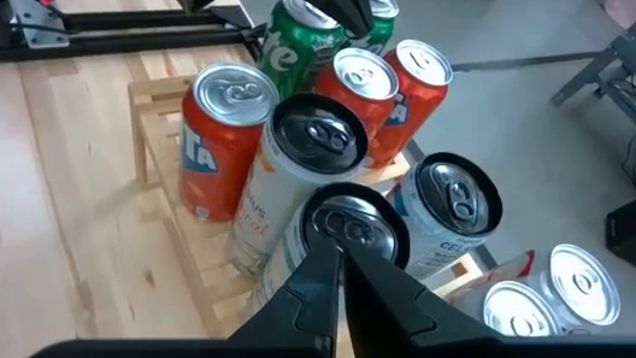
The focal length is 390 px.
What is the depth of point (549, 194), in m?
2.048
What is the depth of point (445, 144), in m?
2.017
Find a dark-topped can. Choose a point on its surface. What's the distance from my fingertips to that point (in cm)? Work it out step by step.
Where the fingertips would meet: at (347, 258), depth ≈ 10.9 cm
Dark-topped can: at (446, 199), depth ≈ 21.0 cm
Forward = object depth - fingertip depth = 21.0 - 10.9 = 10.1 cm
Right of the fingertips ≈ 6.3 cm
Down from the fingertips ≈ -1.4 cm
Distance = √(forward² + right² + down²) = √(10.1² + 6.3² + (-1.4)²) = 12.0 cm
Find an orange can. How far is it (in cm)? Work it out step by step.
Location: (357, 80)
Edge pixels: (333, 60), (391, 112)
Span in pixels = √((391 - 333)² + (112 - 60)²) = 78 px
True span ≈ 5.9 cm
Distance = focal length × true span / span in pixels = 390 × 5.9 / 78 = 29.5 cm
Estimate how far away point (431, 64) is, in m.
0.336
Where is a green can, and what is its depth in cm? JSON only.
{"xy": [306, 34], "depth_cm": 31.3}
